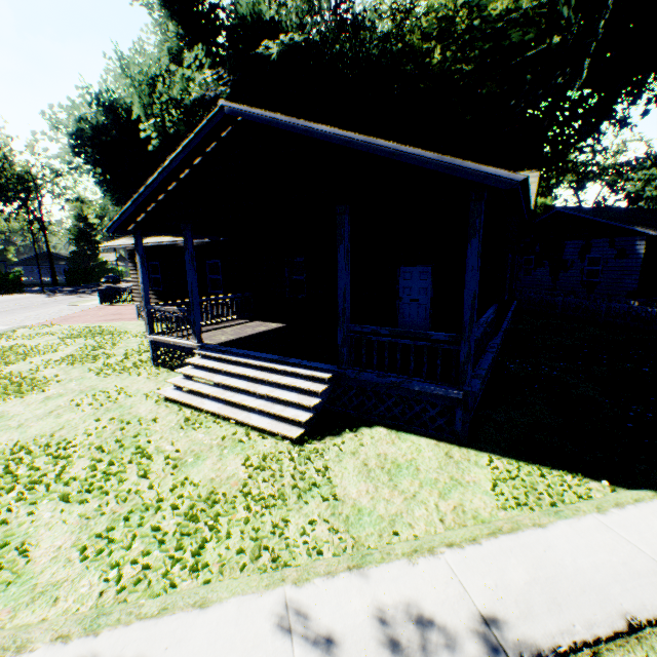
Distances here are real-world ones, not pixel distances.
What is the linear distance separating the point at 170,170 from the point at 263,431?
267 inches

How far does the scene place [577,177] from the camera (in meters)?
57.8

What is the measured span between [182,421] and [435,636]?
6040 millimetres

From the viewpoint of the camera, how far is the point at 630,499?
179 inches

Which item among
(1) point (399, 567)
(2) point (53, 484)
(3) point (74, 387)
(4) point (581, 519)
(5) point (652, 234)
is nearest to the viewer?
(1) point (399, 567)

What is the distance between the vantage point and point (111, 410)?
7.86 m

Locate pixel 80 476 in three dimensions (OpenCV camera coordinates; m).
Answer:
(-4.05, 2.43, 5.37)

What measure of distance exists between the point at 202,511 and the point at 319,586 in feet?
6.54

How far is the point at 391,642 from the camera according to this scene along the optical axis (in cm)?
290

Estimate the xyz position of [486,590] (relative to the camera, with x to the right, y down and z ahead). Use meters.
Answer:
(1.60, 2.66, 3.33)

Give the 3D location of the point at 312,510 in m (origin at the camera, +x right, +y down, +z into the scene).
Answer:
(-0.22, 2.54, 4.57)

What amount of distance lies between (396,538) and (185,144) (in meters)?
8.84

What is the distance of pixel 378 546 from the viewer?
3.96m

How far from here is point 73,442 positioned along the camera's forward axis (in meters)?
6.43

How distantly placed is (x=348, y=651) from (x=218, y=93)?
71.1 feet

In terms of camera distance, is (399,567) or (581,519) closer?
(399,567)

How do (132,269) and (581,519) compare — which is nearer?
(581,519)

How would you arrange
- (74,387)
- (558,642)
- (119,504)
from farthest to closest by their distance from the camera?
(74,387) → (119,504) → (558,642)

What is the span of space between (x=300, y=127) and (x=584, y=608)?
7.68 metres

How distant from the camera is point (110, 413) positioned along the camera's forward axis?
25.2 ft

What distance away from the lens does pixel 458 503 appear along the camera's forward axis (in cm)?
466

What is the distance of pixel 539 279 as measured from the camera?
2425 cm

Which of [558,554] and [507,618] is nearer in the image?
[507,618]
